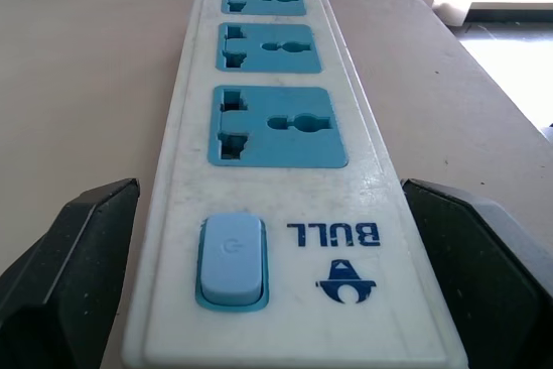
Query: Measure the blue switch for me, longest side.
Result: 19 mm.
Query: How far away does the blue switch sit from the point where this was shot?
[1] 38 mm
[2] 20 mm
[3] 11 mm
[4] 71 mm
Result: 4
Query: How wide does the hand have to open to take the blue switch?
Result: 12 mm.
